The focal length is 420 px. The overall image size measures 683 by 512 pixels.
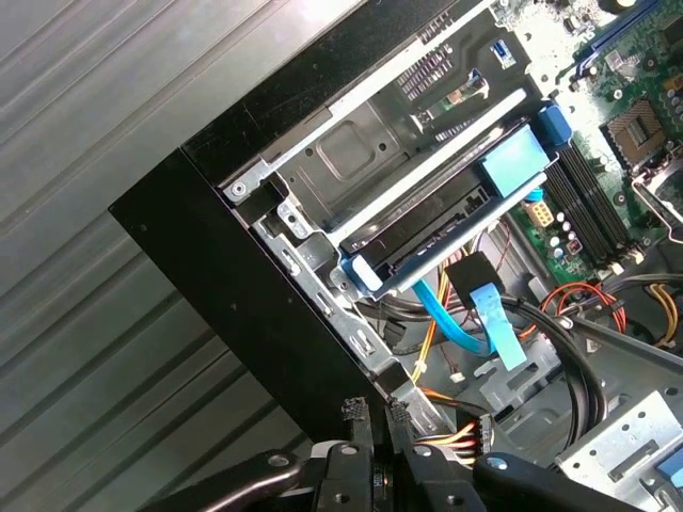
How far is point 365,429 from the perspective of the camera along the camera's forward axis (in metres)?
0.131

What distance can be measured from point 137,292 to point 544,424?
33.4cm

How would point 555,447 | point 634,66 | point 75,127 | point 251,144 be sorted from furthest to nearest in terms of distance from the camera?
point 634,66 → point 75,127 → point 555,447 → point 251,144

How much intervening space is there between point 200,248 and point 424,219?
0.095 meters

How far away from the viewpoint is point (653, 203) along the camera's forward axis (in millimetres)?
337

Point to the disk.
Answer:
(438, 228)

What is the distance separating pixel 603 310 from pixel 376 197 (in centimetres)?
23.1

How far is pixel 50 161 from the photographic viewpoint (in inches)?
12.11

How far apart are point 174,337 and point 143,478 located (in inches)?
4.93

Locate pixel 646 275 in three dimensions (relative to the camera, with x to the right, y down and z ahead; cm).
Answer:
(25.5, 1.2, 34.9)

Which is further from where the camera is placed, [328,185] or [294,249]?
[328,185]

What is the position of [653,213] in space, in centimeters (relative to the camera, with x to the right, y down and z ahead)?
(25.0, -3.8, 33.4)

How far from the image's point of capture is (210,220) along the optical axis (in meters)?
0.156

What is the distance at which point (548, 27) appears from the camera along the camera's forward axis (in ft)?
1.035

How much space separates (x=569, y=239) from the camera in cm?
33.3

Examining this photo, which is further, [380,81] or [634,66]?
[634,66]

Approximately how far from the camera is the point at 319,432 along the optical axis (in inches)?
6.85

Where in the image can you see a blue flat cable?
[441, 318]

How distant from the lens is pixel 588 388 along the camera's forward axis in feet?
0.832
